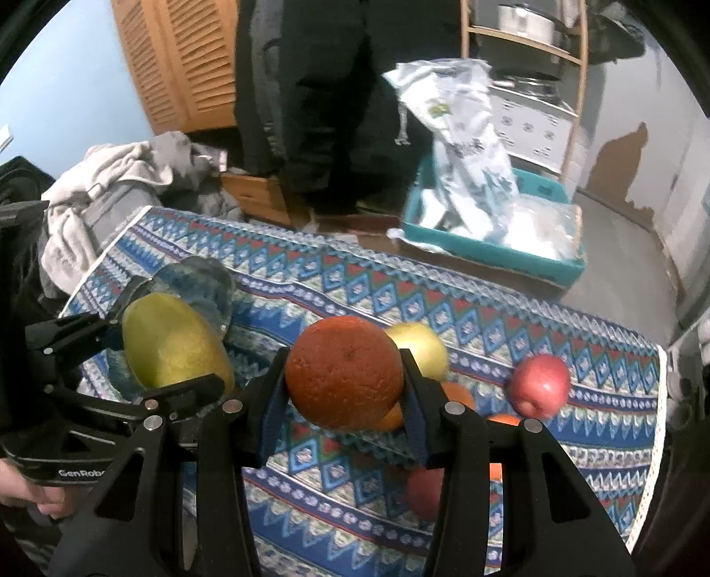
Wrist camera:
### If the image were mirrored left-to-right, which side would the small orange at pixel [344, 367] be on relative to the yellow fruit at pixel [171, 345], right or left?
left

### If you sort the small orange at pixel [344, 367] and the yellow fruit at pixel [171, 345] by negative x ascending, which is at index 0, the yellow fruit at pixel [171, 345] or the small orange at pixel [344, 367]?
the small orange

